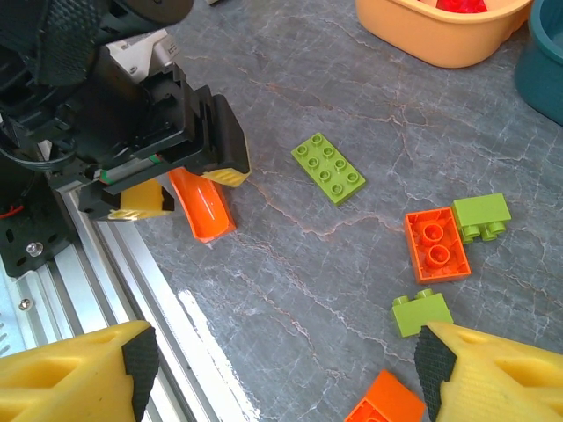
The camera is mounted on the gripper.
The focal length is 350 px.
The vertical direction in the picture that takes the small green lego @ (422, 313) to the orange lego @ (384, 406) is down.
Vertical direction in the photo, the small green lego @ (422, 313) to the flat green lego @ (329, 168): up.
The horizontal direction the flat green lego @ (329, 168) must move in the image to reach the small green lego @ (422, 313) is right.
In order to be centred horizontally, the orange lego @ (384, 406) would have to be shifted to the left.
